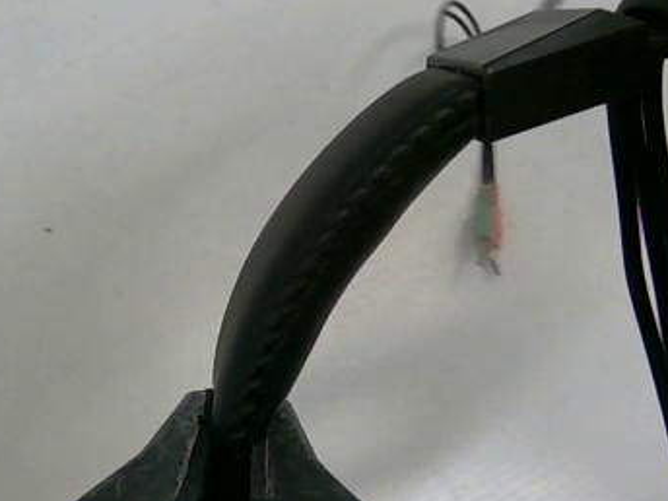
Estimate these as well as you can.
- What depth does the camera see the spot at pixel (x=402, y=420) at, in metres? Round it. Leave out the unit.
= 0.36
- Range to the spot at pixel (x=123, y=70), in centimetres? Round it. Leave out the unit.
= 38
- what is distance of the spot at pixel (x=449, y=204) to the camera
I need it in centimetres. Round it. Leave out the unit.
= 39
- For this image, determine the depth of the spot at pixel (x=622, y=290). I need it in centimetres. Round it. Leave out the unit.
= 39
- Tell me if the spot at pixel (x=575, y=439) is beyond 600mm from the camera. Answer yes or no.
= No
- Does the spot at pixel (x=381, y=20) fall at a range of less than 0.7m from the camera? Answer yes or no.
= Yes
